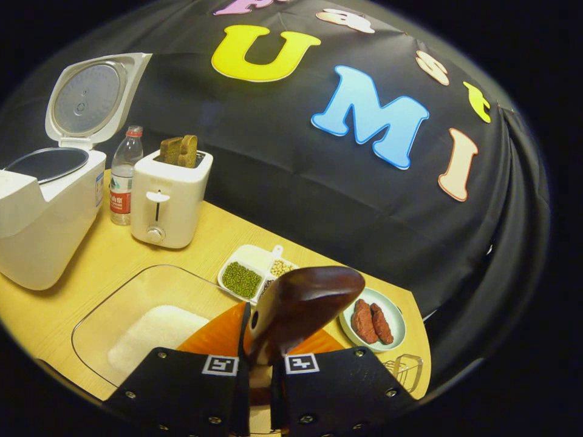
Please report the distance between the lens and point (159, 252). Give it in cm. Roughly 29.5 cm.
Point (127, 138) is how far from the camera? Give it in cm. Roughly 21.5 cm.
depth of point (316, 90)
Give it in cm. Roughly 45.9 cm.
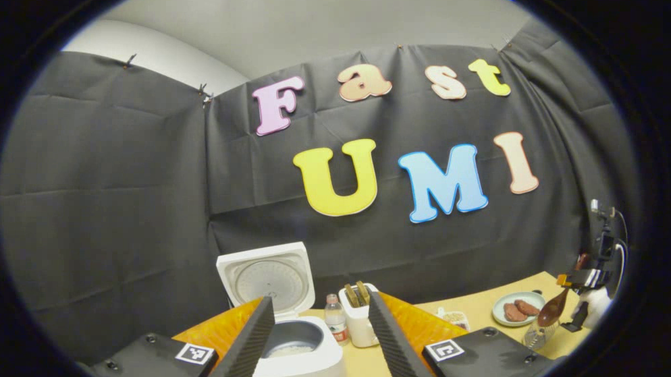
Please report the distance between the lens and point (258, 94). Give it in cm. Roughly 115.1 cm.
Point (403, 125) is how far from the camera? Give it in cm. Roughly 93.2 cm.
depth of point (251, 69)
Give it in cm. Roughly 276.1 cm.
